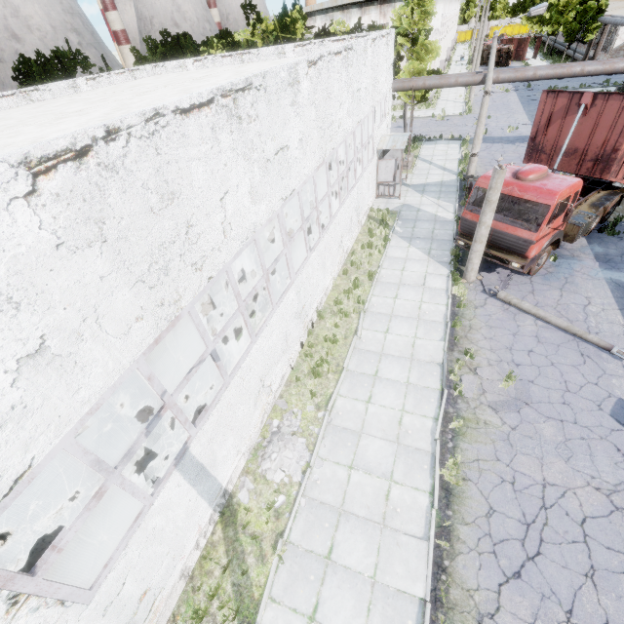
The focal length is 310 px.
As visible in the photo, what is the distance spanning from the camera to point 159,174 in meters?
4.60

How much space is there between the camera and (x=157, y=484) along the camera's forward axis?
5.66m

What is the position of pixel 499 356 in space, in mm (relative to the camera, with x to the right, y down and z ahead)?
(6105, 1443, 10148)

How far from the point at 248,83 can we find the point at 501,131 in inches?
1173

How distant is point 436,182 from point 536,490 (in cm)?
1887

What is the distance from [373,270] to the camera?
1441 centimetres

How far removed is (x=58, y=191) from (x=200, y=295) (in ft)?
9.04

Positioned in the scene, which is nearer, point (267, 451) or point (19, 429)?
point (19, 429)

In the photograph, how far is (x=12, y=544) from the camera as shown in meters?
6.21

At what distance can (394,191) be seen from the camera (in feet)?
63.5

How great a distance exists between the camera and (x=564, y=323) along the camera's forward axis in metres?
10.5

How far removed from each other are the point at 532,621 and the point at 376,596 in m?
2.83

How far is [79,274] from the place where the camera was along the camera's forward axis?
3758 mm

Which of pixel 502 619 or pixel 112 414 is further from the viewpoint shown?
pixel 112 414

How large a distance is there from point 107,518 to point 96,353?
6408 millimetres

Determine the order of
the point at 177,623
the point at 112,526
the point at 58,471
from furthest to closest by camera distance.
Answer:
the point at 58,471 > the point at 112,526 > the point at 177,623

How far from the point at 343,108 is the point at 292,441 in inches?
465

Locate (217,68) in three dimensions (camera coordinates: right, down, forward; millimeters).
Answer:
(-6305, -16300, 20906)

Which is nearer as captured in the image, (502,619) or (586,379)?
(502,619)

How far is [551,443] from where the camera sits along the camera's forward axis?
8.02 meters

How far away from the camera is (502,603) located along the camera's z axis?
600 centimetres

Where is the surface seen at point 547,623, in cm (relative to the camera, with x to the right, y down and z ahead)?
(433, 573, 574)

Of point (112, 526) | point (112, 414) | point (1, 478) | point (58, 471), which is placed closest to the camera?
point (1, 478)
